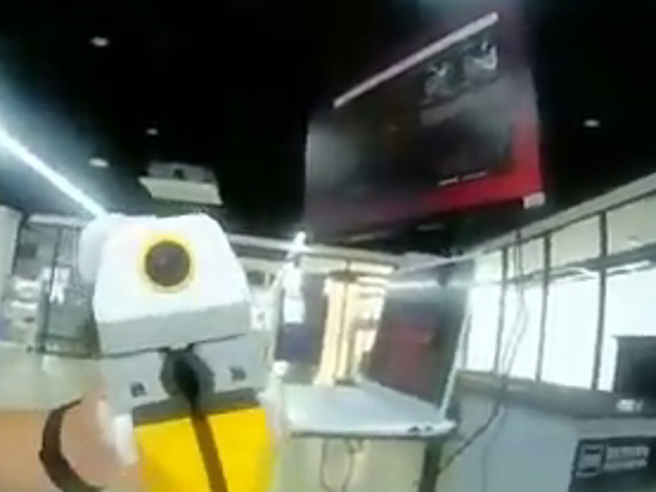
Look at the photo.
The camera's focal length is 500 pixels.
Input: Estimate the camera's range to the point at (387, 107). (Unit: cm)
Output: 90.8 cm
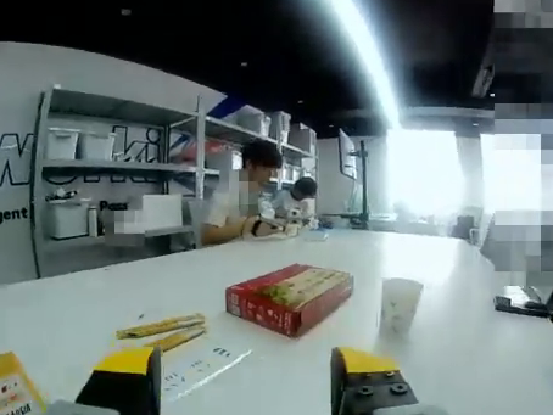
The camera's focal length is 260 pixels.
Input: Estimate the camera's range to the white paper cup at (400, 303). (Unit: cm)
Output: 33.6 cm
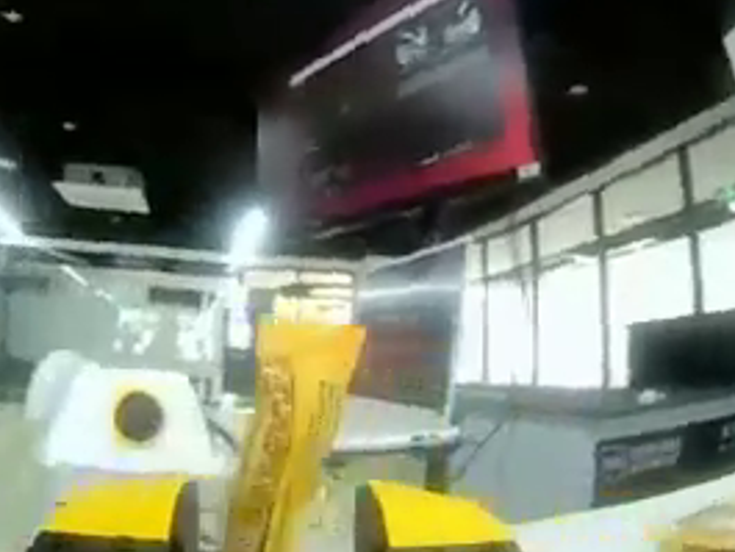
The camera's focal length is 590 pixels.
Input: Estimate the camera's range to the point at (128, 431). (Unit: cm)
Output: 23.7 cm
